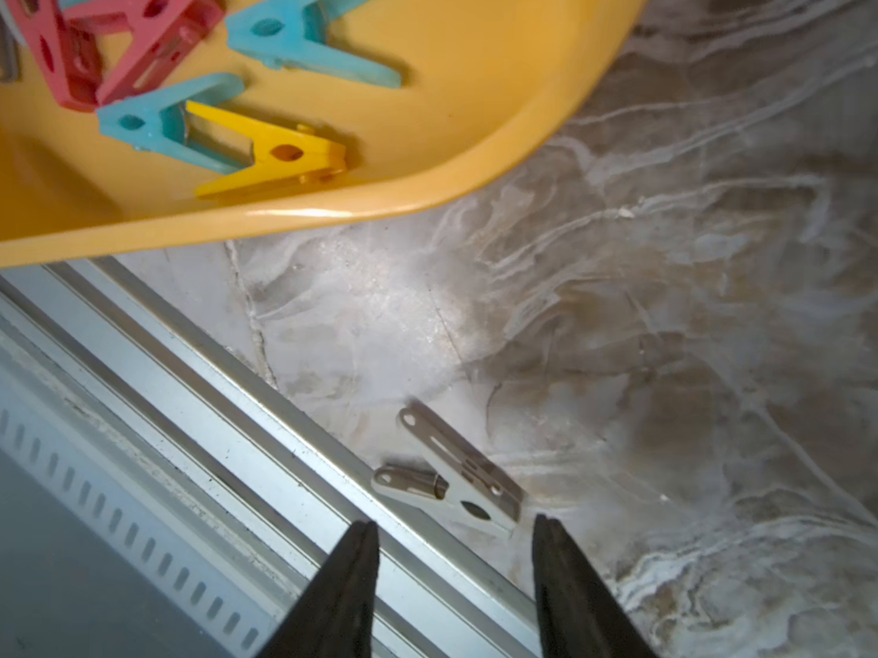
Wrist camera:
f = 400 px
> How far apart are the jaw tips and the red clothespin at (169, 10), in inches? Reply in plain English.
Straight-line range from the fingertips to the red clothespin at (169, 10): 6.8 inches.
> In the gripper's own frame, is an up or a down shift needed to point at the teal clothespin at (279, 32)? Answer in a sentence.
To aim directly at the teal clothespin at (279, 32), the end effector must shift, in its own frame, up.
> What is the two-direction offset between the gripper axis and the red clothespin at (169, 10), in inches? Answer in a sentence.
To center the red clothespin at (169, 10) on the tool axis, the gripper moves 3.7 inches to the left and 4.4 inches up.
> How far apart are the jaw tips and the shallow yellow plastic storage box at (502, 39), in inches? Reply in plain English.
Straight-line range from the fingertips to the shallow yellow plastic storage box at (502, 39): 5.1 inches.
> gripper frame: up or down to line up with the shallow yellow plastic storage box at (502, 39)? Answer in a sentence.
In the tool frame, pointing straight at the shallow yellow plastic storage box at (502, 39) requires the gripper to move up.
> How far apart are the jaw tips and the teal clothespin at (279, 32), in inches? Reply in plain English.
Straight-line range from the fingertips to the teal clothespin at (279, 32): 5.7 inches.
